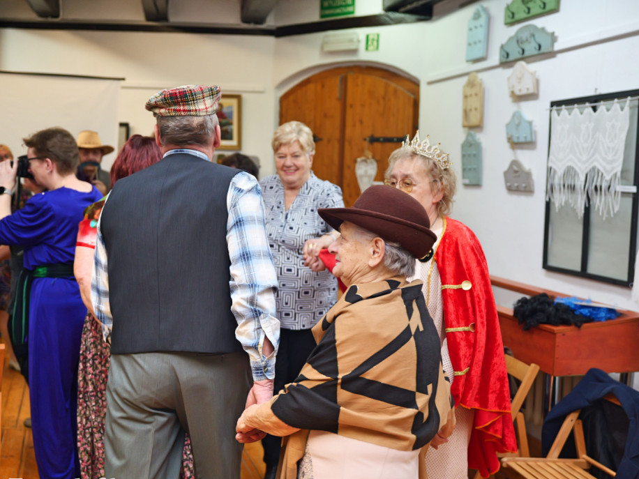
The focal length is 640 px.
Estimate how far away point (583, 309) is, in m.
3.416
